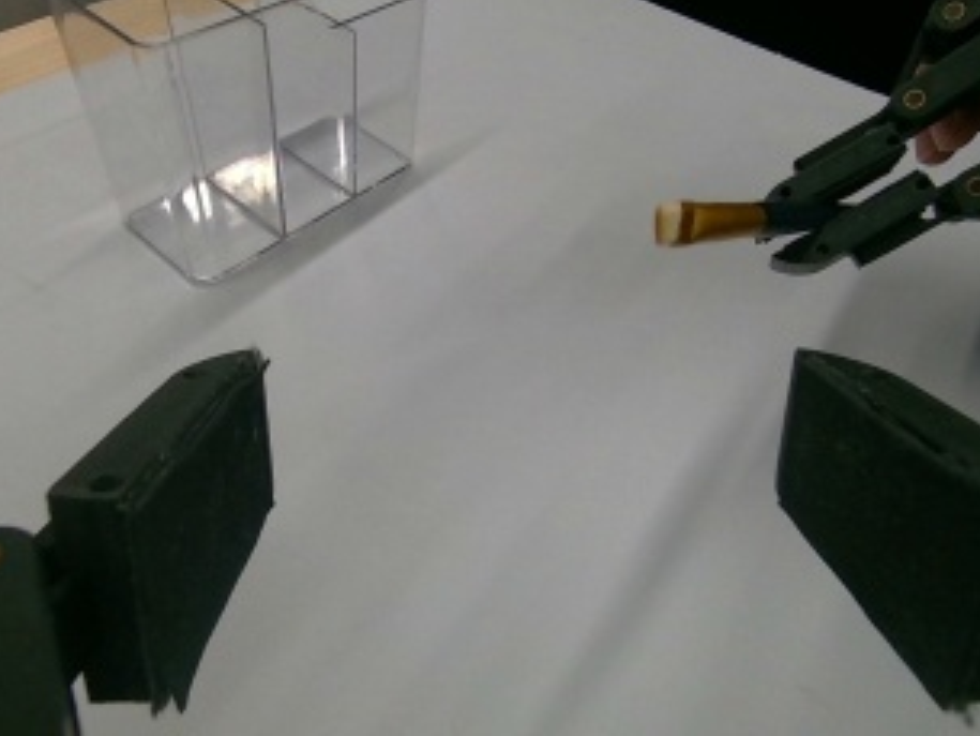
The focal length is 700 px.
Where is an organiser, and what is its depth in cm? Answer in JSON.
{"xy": [245, 62], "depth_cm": 23.1}
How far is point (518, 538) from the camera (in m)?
0.224
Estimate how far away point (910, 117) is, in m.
0.174
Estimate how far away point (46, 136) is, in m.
0.330
